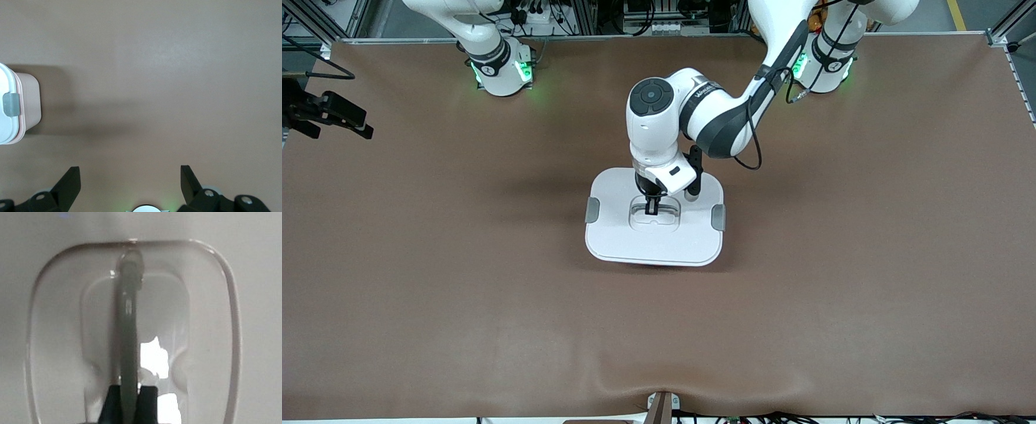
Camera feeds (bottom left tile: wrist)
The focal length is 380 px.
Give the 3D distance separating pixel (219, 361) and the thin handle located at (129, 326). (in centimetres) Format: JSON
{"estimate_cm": 7.9}
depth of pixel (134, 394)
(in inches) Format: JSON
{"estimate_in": 6.2}
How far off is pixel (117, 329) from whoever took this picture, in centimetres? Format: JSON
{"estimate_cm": 21.6}
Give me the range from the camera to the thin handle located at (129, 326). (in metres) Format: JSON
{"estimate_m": 0.191}
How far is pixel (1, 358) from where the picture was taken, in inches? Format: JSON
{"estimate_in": 8.5}
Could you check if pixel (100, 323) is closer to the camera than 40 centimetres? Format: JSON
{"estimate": true}
